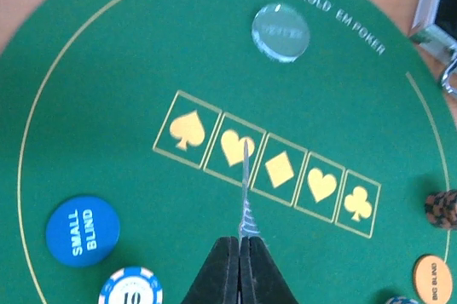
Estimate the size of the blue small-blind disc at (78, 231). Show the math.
Physical size ≈ 4.9 cm
Edge pixels: (46, 231), (119, 231)
Apparent size = 119 − 46 = 73 px
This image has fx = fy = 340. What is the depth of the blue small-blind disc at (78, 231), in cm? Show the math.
Distance from the camera = focal length × physical size / apparent size = 340 × 4.9 / 73 = 22.8 cm
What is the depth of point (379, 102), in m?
0.365
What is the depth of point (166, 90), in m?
0.286
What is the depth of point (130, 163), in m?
0.262
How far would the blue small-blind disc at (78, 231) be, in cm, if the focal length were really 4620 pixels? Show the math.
Distance from the camera = focal length × physical size / apparent size = 4620 × 4.9 / 73 = 310.1 cm
